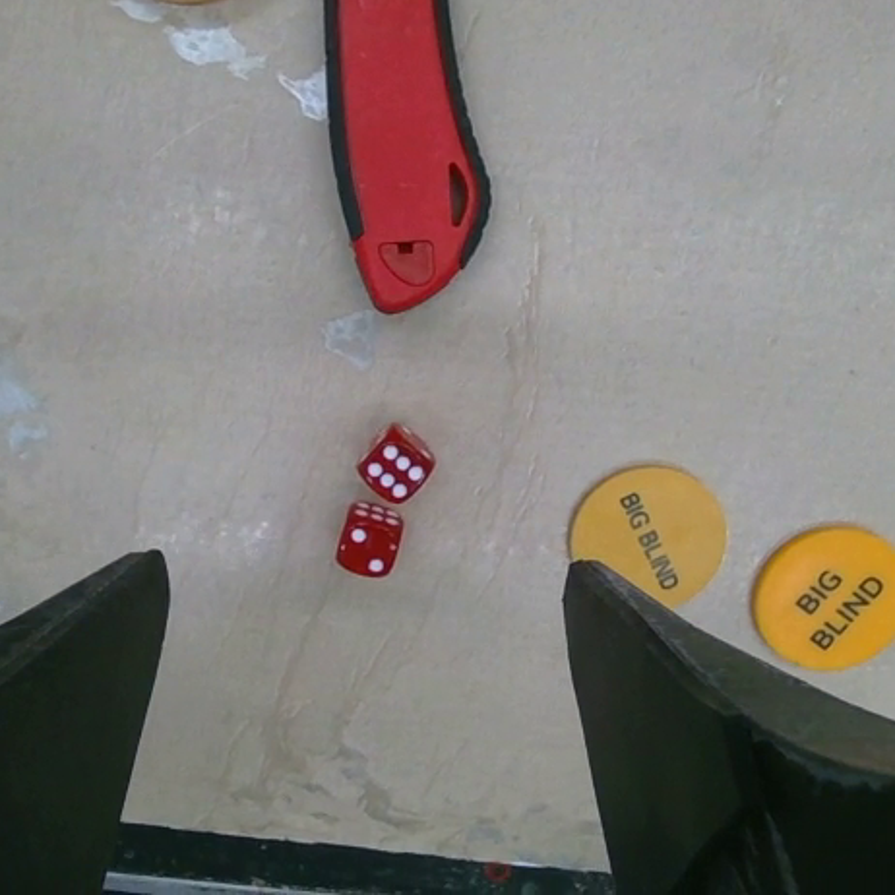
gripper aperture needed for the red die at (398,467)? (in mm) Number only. 18
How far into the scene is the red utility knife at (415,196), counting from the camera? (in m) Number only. 0.218
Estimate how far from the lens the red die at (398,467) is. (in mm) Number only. 241
